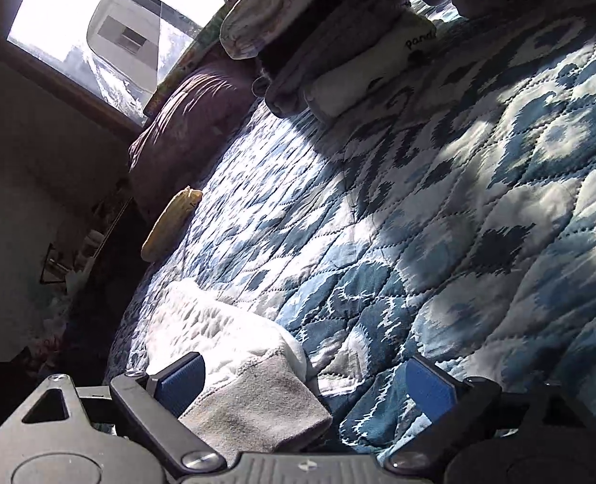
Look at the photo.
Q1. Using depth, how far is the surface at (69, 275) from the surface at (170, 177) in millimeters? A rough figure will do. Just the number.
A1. 747

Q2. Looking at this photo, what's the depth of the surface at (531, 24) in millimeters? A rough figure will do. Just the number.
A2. 231

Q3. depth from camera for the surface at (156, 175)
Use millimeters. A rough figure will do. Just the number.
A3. 1360

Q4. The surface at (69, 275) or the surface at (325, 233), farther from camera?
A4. surface at (69, 275)

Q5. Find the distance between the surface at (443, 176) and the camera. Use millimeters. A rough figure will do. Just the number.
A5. 229

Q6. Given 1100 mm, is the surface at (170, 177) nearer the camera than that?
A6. No

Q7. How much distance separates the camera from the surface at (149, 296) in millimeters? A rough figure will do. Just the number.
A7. 843

